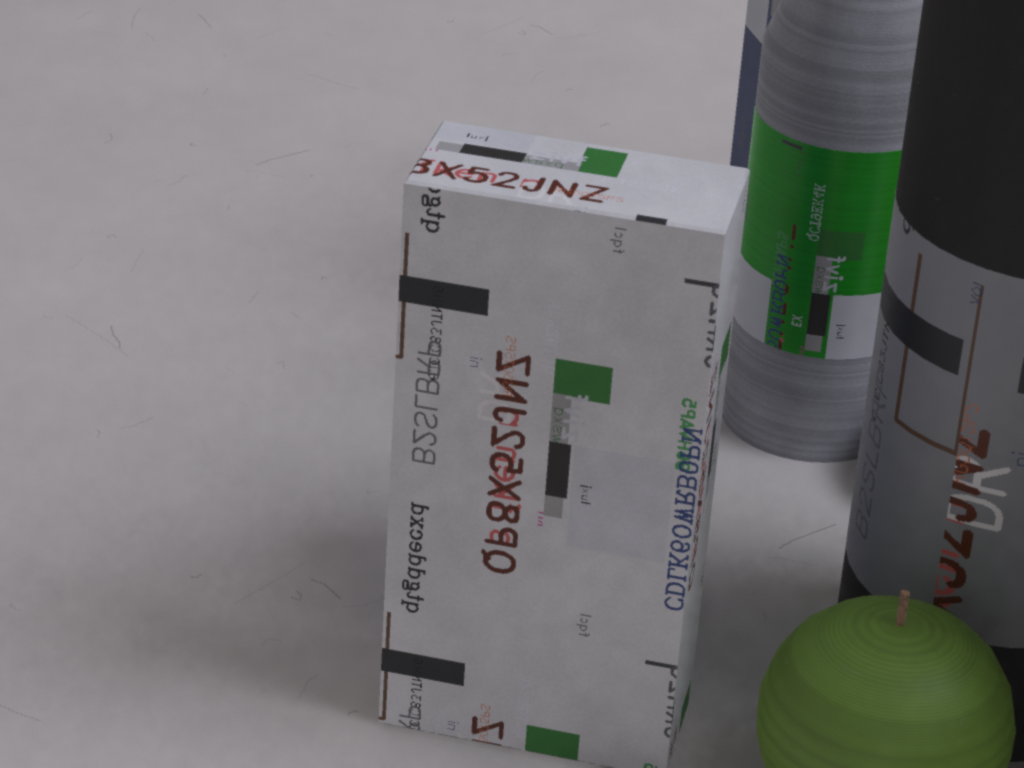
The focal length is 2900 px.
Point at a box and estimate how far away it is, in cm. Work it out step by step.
Location: (555, 440)
Endpoints: (392, 428), (715, 465)
Size in pixels = sqrt((715 - 392)^2 + (465 - 428)^2) = 325 px
Real size: about 8.9 cm
Distance = focal length * real size / size in pixels = 2900 * 8.9 / 325 = 79.4 cm
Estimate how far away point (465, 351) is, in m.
0.76
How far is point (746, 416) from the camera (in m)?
0.97
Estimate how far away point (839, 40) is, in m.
0.90
